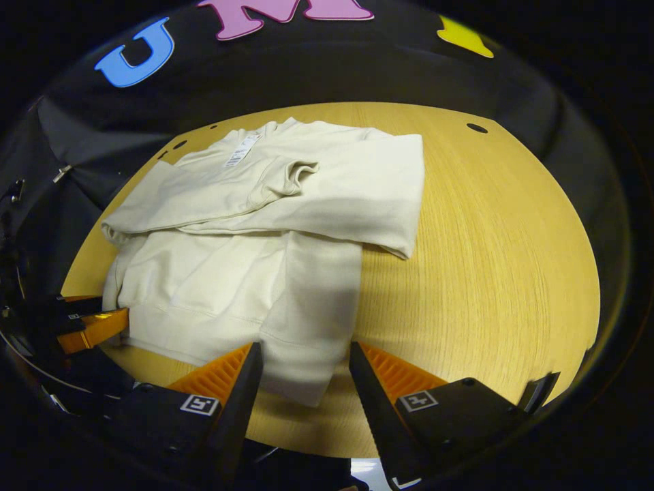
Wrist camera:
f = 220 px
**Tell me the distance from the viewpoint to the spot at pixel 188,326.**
Estimated at 165 mm.

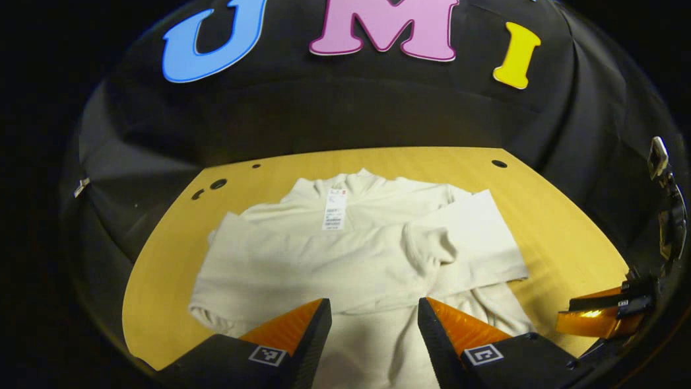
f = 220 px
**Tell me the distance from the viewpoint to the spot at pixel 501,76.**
Estimated at 402 mm.

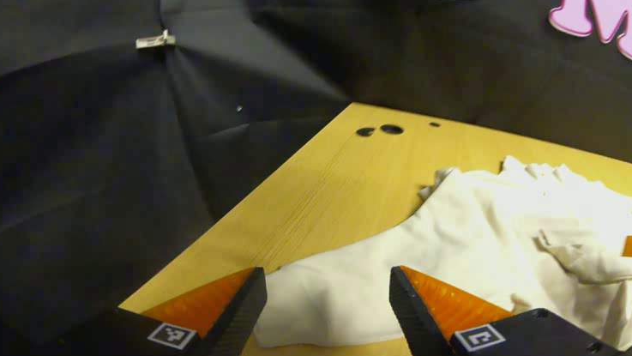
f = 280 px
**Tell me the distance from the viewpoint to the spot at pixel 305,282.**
Estimated at 253 mm.

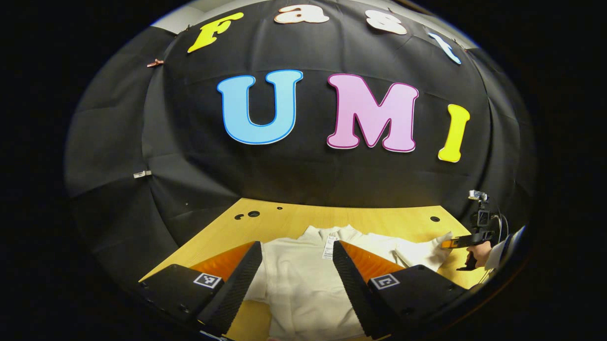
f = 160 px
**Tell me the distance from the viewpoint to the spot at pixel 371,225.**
Estimated at 539 mm.

